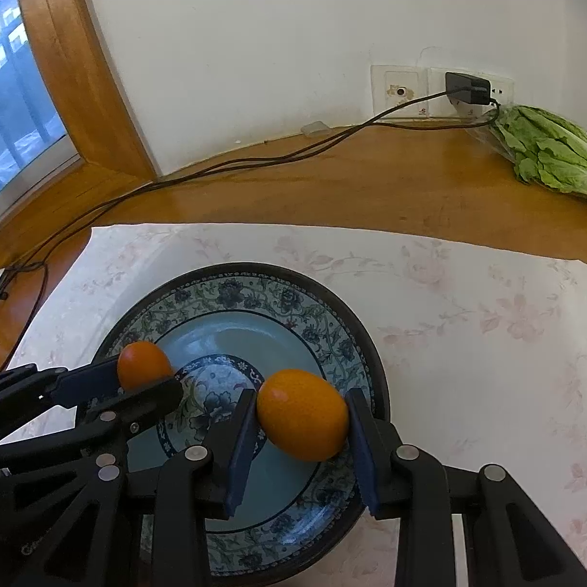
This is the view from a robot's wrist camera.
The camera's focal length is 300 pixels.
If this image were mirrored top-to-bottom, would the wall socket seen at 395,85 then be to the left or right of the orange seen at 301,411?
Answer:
Right
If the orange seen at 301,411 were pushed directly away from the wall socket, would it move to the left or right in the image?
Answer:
Left
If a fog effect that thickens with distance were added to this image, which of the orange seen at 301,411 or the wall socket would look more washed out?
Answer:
The wall socket
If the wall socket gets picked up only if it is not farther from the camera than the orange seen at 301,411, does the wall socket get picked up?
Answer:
No
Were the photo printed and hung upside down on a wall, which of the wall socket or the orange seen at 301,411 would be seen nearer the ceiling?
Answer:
The orange
